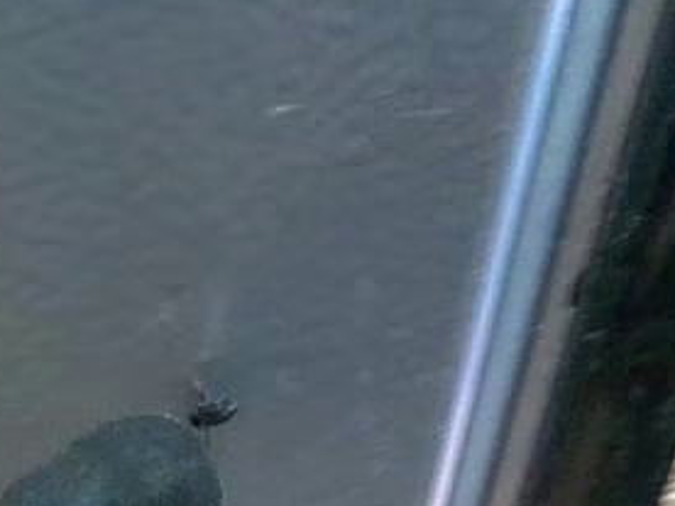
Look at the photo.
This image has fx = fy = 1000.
- How long would a straight line from the spot at pixel (x=8, y=177) to the spot at pixel (x=79, y=125) be (m)?
= 0.008
- Give an estimate of the distance between the spot at pixel (x=162, y=490) and the spot at pixel (x=463, y=375). Report lengths in m.
= 0.042
- How far apart, point to point, are the spot at pixel (x=169, y=399) and the spot at pixel (x=566, y=133) (m)?
= 0.050
- Give the depth of the spot at pixel (x=8, y=177) relative to the camera. Report lengths in m.
= 0.098
- I want to know how far the spot at pixel (x=162, y=490) is from the camera. Report lengths in m.
= 0.082
- Report the depth value at the spot at pixel (x=89, y=94). Report lengths in m.
= 0.096
- How far into the scene is the spot at pixel (x=169, y=399), counting from the camera (m)?
= 0.107
- Please report the distance between the lens and the spot at pixel (x=566, y=133). Report lengths in m.
= 0.097
